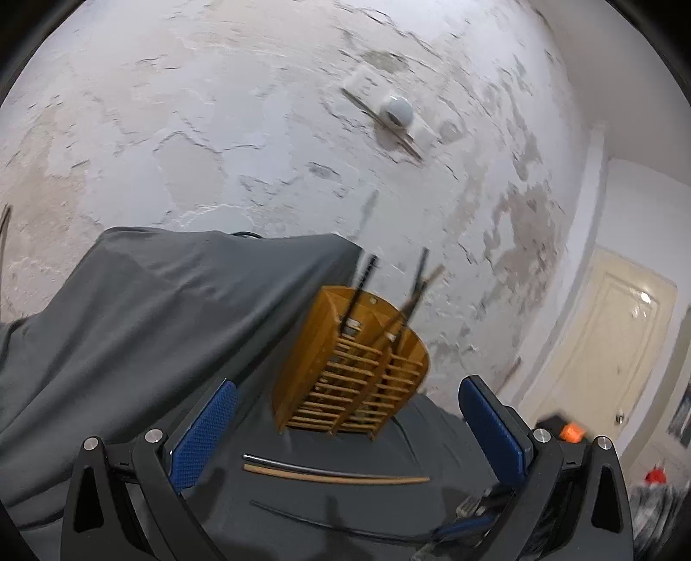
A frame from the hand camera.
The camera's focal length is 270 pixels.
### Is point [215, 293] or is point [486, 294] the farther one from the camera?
Point [486, 294].

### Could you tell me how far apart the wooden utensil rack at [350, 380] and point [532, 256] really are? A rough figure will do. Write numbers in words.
One hundred seventeen centimetres.

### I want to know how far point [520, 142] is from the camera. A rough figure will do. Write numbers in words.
Seventy centimetres.

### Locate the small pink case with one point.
Not in frame.

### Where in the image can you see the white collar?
No white collar visible.

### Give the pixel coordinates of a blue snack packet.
No blue snack packet in view.

